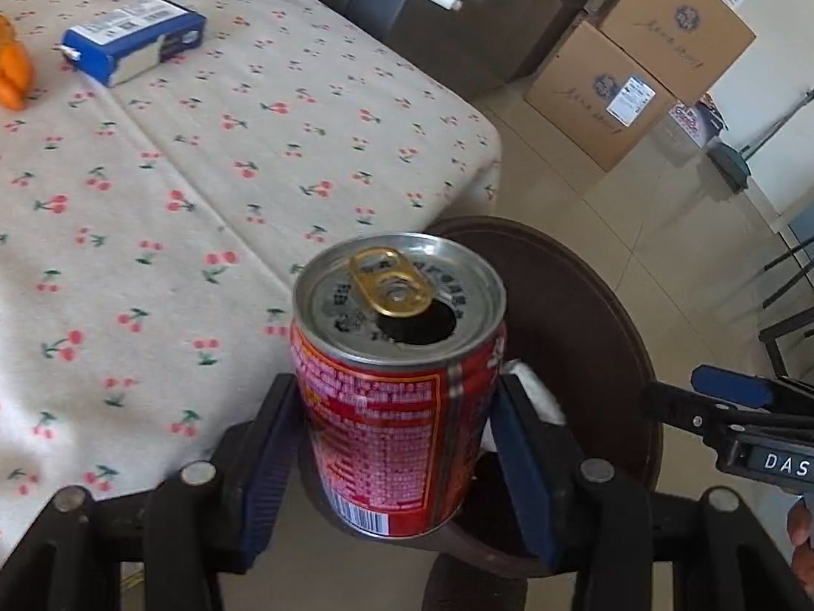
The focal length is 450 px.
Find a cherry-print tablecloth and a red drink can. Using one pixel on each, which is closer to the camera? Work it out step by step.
Cherry-print tablecloth: pixel (46, 251), depth ≈ 15.7 cm
Red drink can: pixel (399, 399), depth ≈ 8.8 cm
Comparison: 8.8 < 15.7
Closer to the camera: red drink can
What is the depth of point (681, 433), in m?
0.73
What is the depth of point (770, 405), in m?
0.19
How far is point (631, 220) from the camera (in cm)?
108.4
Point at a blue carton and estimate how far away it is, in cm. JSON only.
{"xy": [135, 40], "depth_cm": 22.4}
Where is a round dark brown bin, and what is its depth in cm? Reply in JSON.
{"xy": [600, 324], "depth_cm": 37.0}
